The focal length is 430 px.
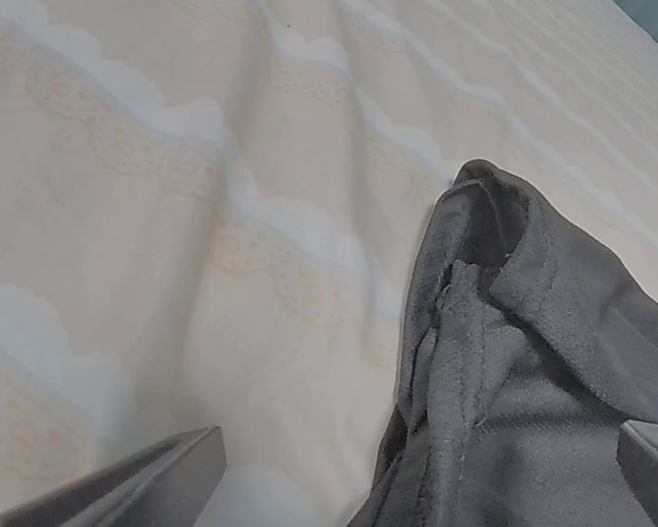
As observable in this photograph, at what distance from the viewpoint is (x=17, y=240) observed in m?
0.10

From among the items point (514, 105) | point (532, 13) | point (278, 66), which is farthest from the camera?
point (532, 13)

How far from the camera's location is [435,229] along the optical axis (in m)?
0.15

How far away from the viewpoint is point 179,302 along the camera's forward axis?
11.6 centimetres

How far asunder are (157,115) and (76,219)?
4.6 centimetres

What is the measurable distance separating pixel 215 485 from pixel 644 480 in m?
0.10

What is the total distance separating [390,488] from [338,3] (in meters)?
0.23

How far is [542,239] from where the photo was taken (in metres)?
0.14

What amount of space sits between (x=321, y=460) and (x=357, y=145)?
0.382ft

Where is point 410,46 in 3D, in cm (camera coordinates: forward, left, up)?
(23.0, -4.4, 12.7)

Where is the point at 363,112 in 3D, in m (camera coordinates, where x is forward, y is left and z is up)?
(0.184, -0.014, 0.067)

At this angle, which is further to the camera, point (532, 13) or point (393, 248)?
point (532, 13)

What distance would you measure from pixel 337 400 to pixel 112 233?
0.254 feet

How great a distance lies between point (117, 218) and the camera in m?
0.12

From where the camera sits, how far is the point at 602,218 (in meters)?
0.24

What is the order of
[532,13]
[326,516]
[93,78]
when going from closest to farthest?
[326,516]
[93,78]
[532,13]

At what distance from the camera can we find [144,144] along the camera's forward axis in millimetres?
132

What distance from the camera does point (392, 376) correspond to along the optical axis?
131 mm

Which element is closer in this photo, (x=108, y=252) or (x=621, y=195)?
(x=108, y=252)

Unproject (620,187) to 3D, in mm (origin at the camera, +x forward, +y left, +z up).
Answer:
(272, -216, 55)

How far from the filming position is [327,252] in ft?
0.47

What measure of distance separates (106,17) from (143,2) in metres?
0.02

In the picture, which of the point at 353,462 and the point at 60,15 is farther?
the point at 60,15
